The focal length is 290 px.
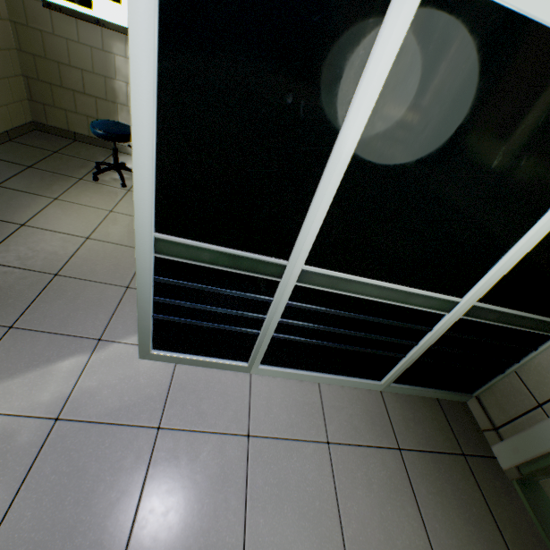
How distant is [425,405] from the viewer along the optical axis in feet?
7.11

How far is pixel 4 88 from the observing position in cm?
316

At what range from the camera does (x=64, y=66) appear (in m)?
3.34

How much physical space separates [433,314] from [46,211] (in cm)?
326

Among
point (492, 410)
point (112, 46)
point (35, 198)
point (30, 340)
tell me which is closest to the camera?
point (30, 340)

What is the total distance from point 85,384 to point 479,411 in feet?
8.98

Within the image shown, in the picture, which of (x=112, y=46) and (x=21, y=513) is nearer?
(x=21, y=513)

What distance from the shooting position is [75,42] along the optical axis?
3.20 m

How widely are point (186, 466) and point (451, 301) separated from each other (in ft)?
5.43

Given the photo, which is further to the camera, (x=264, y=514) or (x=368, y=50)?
(x=264, y=514)

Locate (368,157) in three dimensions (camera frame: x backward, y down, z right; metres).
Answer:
(-1.08, -0.44, 0.35)

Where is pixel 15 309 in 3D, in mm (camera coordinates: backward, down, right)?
(-1827, 225, -1666)

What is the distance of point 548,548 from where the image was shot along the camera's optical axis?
165 cm

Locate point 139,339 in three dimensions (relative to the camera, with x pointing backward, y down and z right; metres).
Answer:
(-1.69, 0.38, -0.81)

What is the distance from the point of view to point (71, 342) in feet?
5.81

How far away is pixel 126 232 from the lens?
2701 mm

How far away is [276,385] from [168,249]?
1.19 m

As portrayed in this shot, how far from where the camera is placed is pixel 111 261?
2374 mm

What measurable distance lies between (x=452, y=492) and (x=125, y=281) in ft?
8.71

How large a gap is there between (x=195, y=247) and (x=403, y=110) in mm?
967

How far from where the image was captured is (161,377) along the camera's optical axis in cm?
176

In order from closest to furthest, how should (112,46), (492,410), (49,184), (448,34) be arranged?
1. (448,34)
2. (492,410)
3. (49,184)
4. (112,46)
